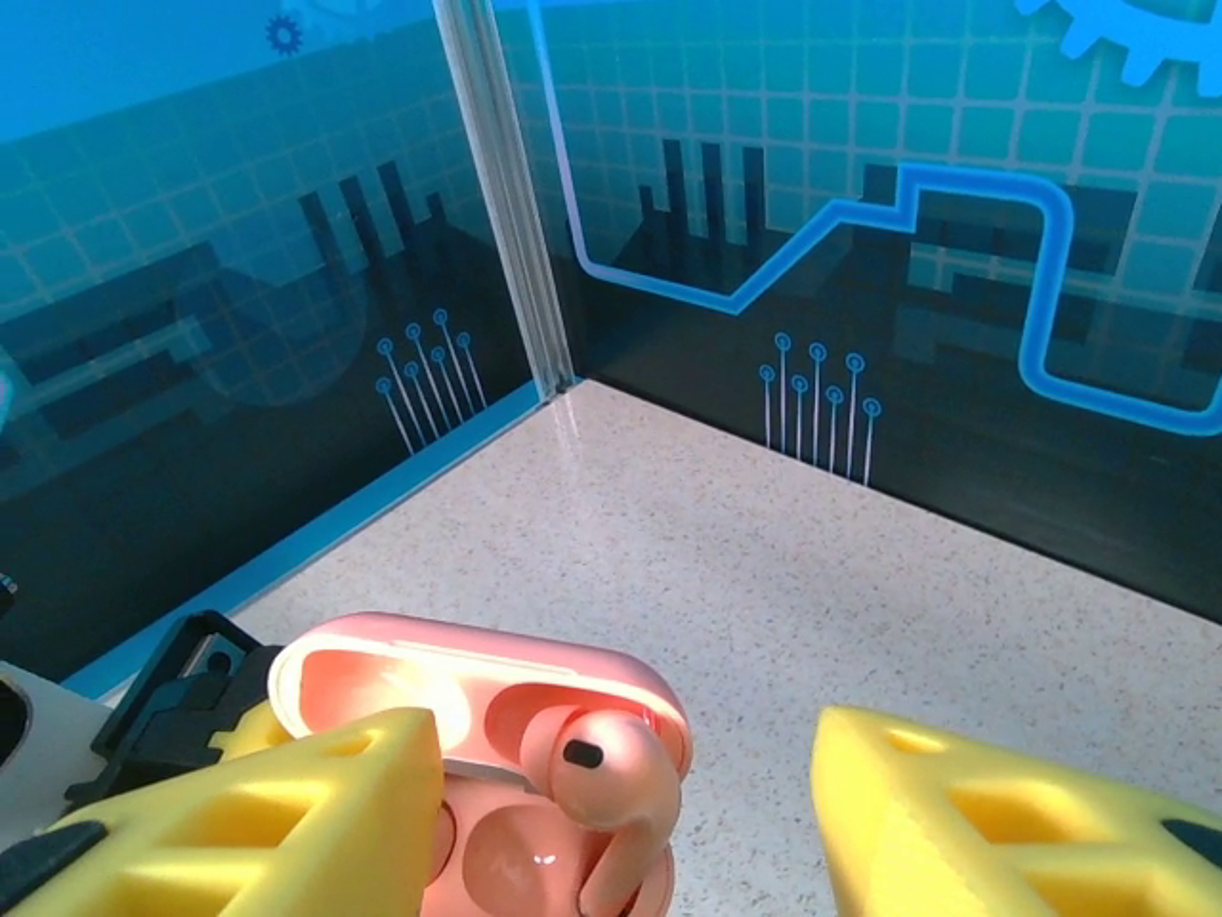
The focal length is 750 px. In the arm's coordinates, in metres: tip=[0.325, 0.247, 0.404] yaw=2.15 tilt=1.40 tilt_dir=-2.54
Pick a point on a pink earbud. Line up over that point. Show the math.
Pink earbud: at (608, 761)
Spot straight below the gripper: (636, 787)
Offset right in the picture: about -0.004 m
Offset up in the picture: about 0.004 m
Picture right, in the arm's axes = (cos(yaw), sin(yaw)) = (cos(2.15), sin(2.15)) = (-0.547, 0.837)
Picture up, in the arm's axes = (-sin(yaw), cos(yaw)) = (-0.837, -0.547)
Move = offset right * picture right + offset up * picture up = -0.004 * (-0.547, 0.837) + 0.004 * (-0.837, -0.547) = (-0.001, -0.006) m
Goal = tip + move = (0.325, 0.247) + (-0.001, -0.006) = (0.324, 0.241) m
Length of the move = sqrt((-0.001)^2 + (-0.006)^2) = 0.006 m
Lined up before the move (within 0.02 m)? 0.006 < 0.02, so yes
